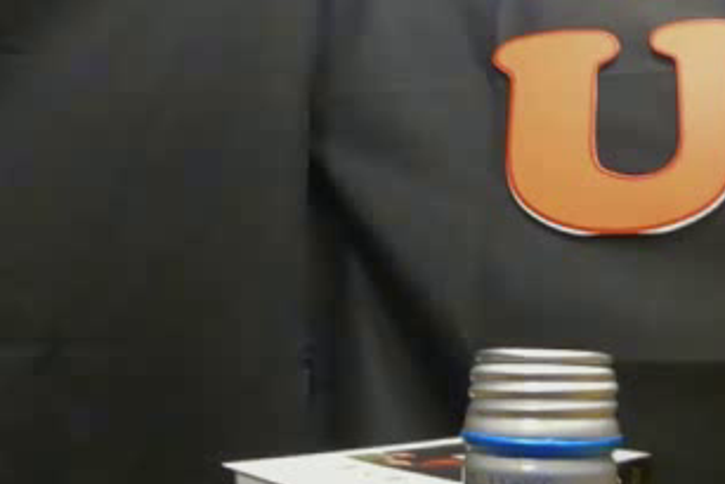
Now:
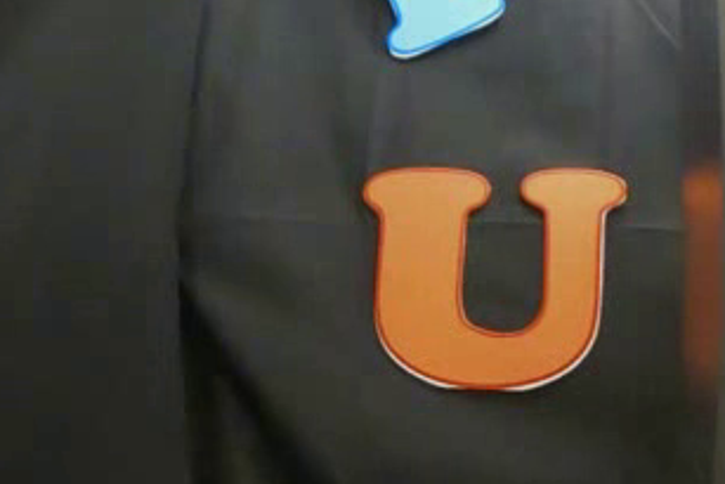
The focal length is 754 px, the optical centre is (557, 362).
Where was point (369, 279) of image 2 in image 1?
[500, 136]
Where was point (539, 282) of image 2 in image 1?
[674, 125]
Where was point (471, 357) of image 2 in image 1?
[606, 202]
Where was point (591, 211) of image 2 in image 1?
[723, 56]
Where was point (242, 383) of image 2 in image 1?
[369, 250]
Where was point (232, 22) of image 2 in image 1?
out of view
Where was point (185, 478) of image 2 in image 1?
[303, 348]
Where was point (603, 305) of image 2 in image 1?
out of view
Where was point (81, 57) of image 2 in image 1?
out of view
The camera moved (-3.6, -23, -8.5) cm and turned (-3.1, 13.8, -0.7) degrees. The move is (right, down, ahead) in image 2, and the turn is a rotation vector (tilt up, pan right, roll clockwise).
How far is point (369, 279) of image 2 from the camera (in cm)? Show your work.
Same point in image 1: (500, 136)
Lens distortion: too large to triangulate
Depth ≈ 85.8 cm
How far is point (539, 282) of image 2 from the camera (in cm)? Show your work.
Same point in image 1: (674, 125)
Lens distortion: too large to triangulate
Depth ≈ 84.4 cm
